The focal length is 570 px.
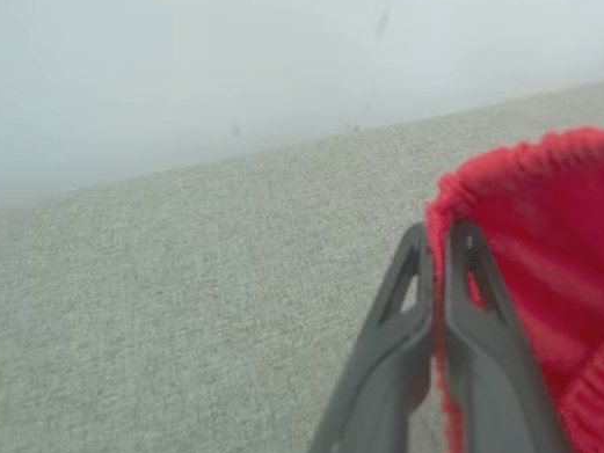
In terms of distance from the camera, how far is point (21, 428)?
18.3 centimetres

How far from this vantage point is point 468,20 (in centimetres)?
42.3

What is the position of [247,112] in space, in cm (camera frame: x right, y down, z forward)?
(-3.9, -8.6, 44.3)

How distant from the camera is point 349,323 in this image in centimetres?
19.5

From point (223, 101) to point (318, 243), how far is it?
0.235 meters

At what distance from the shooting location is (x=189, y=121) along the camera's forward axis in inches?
17.29

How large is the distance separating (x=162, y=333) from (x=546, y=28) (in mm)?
395

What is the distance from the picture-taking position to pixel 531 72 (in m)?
0.461

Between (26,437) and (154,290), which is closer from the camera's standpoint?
(26,437)

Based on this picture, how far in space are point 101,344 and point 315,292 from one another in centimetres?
7.2

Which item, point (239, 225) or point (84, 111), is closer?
point (239, 225)

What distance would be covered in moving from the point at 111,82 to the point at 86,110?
0.089 ft

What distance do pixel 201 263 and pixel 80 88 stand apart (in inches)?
9.34

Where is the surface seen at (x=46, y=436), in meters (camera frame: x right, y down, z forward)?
(-0.072, 0.061, 0.179)

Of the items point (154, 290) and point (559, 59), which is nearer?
point (154, 290)

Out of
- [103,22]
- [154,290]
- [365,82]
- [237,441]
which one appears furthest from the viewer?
[365,82]

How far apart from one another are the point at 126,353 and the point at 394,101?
324 millimetres

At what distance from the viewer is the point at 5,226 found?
266 millimetres

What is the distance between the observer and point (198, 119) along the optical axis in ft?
1.445

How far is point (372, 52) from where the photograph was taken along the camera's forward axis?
0.429 meters

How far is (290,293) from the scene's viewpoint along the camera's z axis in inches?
8.27

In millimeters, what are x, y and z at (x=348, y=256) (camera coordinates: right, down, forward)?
(19, 12, 222)

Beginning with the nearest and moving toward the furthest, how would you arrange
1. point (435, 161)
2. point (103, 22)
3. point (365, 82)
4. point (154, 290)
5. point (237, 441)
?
point (237, 441), point (154, 290), point (435, 161), point (103, 22), point (365, 82)
